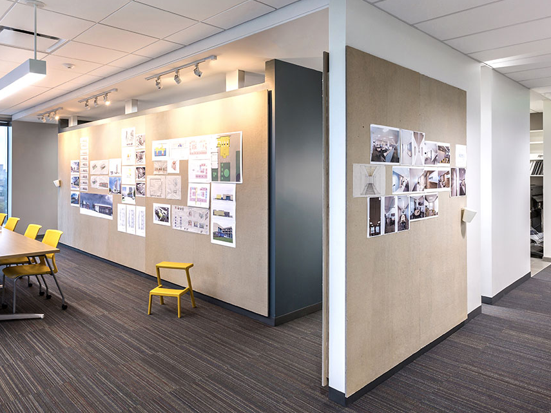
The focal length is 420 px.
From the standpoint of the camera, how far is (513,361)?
3.63 meters

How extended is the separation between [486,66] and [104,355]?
4941 mm

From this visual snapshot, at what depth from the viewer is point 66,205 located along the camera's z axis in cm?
818

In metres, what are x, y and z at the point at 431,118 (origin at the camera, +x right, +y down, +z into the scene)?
(1.36, -0.78, 3.79)

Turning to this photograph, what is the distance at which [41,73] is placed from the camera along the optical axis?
127 inches

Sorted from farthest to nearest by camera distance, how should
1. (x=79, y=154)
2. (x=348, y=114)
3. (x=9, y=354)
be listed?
(x=79, y=154) → (x=9, y=354) → (x=348, y=114)

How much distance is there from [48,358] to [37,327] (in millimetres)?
876

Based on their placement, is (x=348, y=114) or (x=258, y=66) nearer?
(x=348, y=114)

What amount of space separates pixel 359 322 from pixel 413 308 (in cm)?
81

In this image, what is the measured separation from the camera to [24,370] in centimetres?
322

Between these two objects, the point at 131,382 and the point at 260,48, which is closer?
the point at 131,382

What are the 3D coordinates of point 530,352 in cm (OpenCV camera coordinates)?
(219, 126, 384)

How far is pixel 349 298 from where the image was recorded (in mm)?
2936

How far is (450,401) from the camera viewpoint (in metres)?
2.98

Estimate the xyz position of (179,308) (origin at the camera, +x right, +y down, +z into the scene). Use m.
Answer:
(-1.04, 1.09, 4.49)

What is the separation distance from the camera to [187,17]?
3.37 m

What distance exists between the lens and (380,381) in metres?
3.22

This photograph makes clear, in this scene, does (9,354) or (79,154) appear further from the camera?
(79,154)

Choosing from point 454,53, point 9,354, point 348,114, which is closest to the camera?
point 348,114

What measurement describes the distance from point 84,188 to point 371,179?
20.1 ft

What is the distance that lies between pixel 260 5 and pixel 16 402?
3.31m

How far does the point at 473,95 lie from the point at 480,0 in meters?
1.74

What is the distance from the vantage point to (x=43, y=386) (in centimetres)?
300
